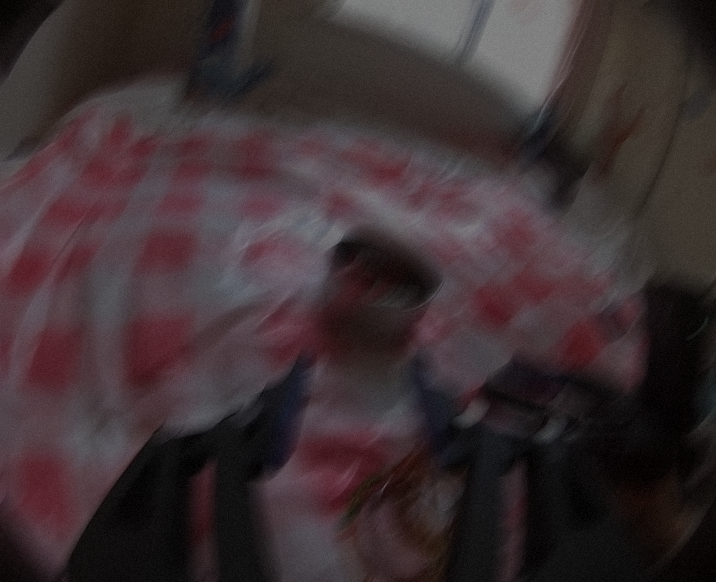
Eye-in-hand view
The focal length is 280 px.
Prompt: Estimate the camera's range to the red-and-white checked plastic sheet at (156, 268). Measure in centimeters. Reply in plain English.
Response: I'd estimate 19.5cm.

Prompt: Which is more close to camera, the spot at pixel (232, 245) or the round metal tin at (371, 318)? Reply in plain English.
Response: Should be the round metal tin at (371, 318).

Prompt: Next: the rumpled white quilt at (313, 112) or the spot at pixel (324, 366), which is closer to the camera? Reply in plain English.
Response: Going with the spot at pixel (324, 366).

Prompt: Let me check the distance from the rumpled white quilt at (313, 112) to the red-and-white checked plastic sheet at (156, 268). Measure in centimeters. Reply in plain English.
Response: I get 79.4cm.

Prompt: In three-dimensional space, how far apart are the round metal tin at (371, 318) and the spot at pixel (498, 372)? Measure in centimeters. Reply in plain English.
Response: Roughly 13.5cm.

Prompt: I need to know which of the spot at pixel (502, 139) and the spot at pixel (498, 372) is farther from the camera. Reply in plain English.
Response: The spot at pixel (502, 139) is the farther one.

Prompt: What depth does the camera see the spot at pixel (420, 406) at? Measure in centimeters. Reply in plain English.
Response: It's about 9.3cm away.

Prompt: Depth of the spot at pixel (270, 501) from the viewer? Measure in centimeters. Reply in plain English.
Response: It's about 10.1cm away.

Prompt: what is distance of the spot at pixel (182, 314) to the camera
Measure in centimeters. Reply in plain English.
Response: Somewhere near 17.4cm.

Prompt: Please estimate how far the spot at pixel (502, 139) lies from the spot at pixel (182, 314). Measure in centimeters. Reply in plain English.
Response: Looks like 149.3cm.

